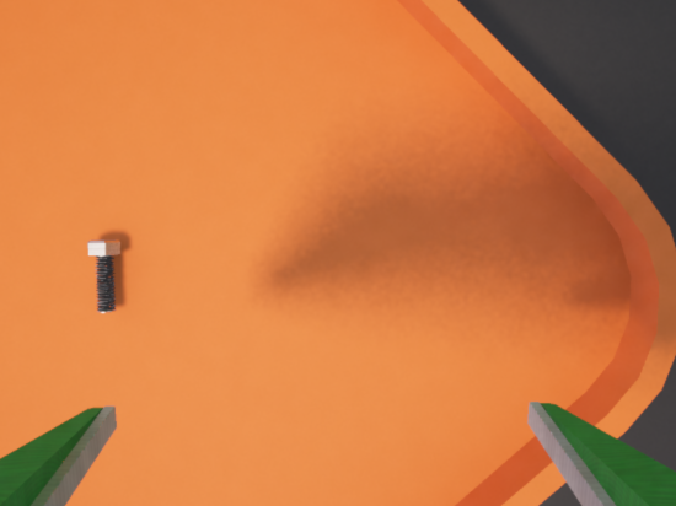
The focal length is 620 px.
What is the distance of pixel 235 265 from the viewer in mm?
196

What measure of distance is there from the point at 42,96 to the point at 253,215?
7.9cm

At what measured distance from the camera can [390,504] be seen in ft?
0.639

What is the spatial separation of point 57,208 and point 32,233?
0.48 inches

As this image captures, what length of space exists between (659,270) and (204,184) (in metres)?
0.133

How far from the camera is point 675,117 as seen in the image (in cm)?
18.0

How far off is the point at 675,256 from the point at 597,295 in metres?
0.028

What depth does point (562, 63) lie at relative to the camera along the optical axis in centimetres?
18.3

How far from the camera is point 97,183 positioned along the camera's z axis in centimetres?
20.0

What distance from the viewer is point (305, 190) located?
0.192 metres

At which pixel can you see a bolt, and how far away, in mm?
(105, 272), 195 mm

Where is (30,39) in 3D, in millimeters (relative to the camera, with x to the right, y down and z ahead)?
(-99, -69, 200)

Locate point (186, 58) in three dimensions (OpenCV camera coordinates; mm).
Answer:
(-47, -61, 194)

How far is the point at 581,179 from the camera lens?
0.573 feet

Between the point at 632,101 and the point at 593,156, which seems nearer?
the point at 593,156

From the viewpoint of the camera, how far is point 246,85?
192 millimetres

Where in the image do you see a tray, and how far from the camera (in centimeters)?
[283,253], 19.4 centimeters
